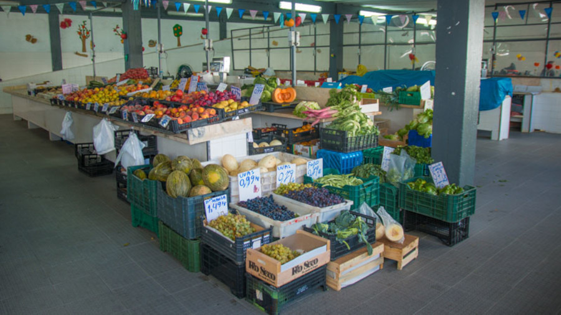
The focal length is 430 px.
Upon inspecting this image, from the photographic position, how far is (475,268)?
391 cm

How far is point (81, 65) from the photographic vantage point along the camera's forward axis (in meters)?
18.0

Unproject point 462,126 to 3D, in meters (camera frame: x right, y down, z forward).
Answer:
(2.05, -0.35, 4.85)

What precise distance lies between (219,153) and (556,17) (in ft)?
39.5

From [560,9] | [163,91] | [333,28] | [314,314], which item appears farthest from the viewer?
[333,28]

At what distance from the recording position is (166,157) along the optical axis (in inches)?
210

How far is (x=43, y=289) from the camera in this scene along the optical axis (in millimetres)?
3623

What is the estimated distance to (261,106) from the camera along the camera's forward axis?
5902 mm

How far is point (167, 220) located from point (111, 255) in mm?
695

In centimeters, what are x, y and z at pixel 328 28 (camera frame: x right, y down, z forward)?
(190, -513, 1716)

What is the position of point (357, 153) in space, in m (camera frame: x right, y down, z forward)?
(0.98, -0.05, 5.49)

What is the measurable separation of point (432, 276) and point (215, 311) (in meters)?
1.90

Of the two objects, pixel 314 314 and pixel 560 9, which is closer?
pixel 314 314

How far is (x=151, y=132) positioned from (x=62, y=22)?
47.6ft

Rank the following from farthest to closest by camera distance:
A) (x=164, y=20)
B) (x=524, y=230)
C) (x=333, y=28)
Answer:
(x=164, y=20), (x=333, y=28), (x=524, y=230)

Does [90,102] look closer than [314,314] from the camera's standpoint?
No

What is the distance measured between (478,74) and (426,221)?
1.79 metres

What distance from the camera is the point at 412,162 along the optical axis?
4.91 meters

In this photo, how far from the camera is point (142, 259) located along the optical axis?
4.19 m

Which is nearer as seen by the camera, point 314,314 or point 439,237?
point 314,314

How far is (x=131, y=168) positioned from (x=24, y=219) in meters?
1.55

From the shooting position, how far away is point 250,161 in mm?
4719

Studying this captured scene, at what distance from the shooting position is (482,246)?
14.4 feet
